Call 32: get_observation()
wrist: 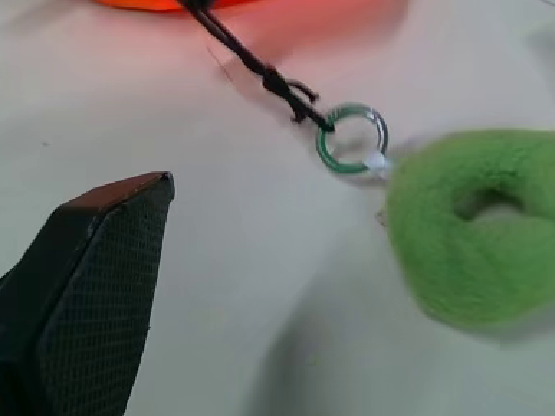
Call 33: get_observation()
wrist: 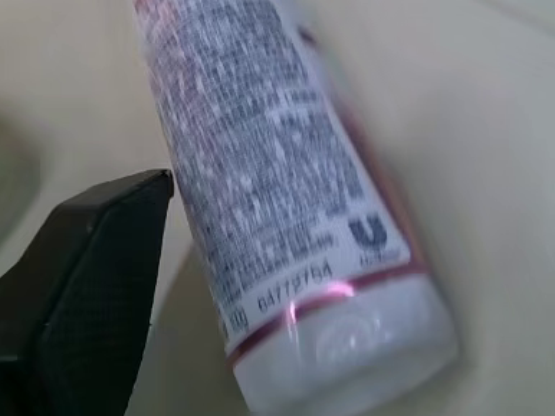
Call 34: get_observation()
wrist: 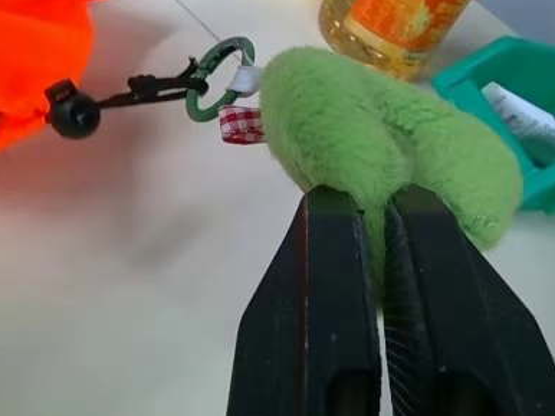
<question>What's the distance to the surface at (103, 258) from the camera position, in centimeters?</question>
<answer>24.9 centimetres</answer>
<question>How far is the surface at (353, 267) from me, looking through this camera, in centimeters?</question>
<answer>7.0 centimetres</answer>
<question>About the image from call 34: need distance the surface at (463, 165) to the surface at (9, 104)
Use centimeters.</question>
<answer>17.7 centimetres</answer>
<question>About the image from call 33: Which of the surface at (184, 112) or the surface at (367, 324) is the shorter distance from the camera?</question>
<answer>the surface at (367, 324)</answer>
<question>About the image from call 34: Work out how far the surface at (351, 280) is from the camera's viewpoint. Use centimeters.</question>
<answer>6.8 centimetres</answer>
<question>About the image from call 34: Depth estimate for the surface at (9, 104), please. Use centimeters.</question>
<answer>21.5 centimetres</answer>
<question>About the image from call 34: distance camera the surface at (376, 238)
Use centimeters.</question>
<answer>8.7 centimetres</answer>
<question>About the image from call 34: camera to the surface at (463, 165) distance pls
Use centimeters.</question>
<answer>10.5 centimetres</answer>
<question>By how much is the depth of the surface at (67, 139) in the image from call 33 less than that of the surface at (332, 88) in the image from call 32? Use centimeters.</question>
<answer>7.9 centimetres</answer>
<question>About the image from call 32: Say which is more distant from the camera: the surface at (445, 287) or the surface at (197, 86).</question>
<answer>the surface at (197, 86)</answer>
